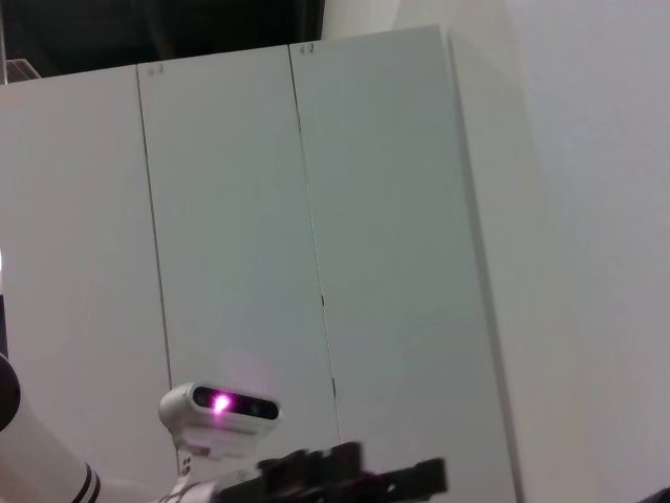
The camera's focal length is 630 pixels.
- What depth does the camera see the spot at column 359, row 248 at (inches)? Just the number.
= 56.8
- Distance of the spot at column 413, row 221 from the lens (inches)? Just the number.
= 57.0
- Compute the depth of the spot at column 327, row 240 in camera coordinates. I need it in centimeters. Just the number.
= 145.0
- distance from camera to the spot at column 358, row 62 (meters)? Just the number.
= 1.533
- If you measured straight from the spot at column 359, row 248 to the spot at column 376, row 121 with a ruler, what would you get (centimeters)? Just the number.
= 31.0
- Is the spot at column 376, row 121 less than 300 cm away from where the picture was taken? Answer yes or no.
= yes
